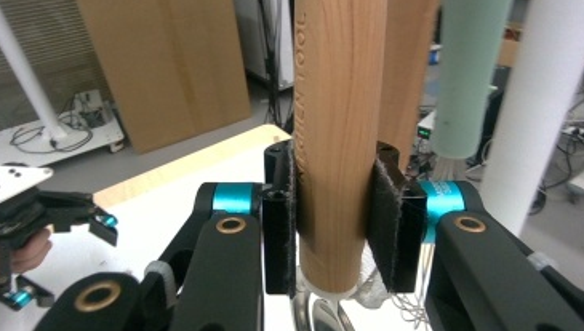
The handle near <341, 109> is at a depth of 0.08 m.
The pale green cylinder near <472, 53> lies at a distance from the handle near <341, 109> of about 0.09 m.
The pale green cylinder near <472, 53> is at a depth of 0.14 m.
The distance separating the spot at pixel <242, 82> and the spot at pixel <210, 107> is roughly 0.25 m.
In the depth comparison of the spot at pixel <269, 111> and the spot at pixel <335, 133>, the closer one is the spot at pixel <335, 133>.
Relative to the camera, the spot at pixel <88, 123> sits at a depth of 2.13 m.
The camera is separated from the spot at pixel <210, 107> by 2.09 m.
